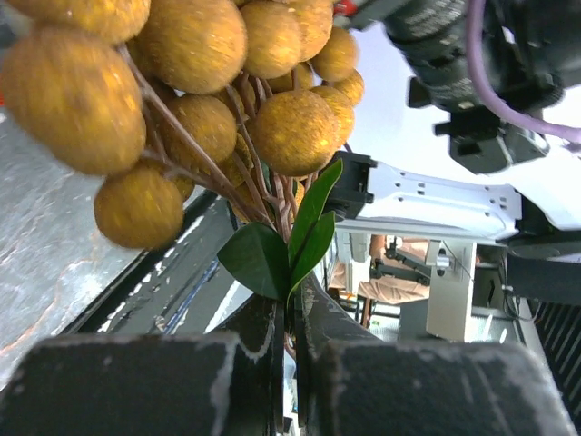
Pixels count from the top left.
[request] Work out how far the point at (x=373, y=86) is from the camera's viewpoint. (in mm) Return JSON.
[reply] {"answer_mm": 683}
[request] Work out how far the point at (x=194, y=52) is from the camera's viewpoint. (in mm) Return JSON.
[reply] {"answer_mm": 93}
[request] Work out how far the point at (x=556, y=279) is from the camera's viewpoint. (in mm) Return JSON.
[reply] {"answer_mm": 789}
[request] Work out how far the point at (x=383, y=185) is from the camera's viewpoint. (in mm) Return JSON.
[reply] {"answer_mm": 437}
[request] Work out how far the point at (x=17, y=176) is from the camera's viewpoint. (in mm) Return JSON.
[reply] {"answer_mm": 181}
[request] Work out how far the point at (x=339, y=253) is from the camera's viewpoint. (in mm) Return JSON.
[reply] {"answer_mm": 1190}
